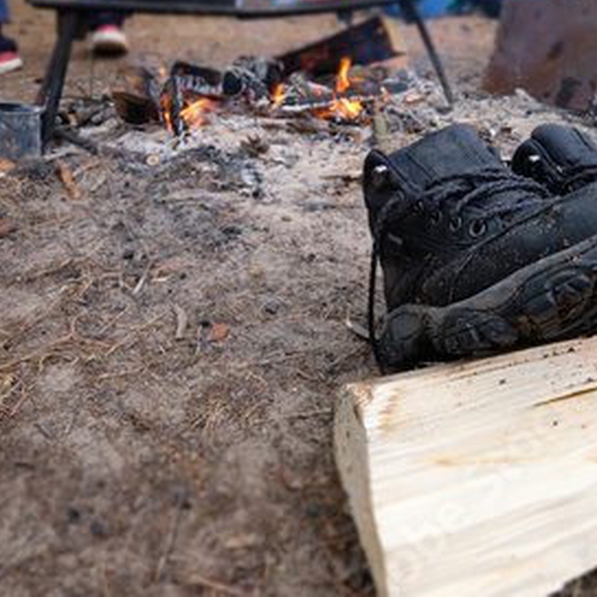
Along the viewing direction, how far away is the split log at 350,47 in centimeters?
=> 145.1 centimetres
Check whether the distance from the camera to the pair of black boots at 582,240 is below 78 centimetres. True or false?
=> true
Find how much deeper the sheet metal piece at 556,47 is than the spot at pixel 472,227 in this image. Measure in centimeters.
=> 83.7 centimetres
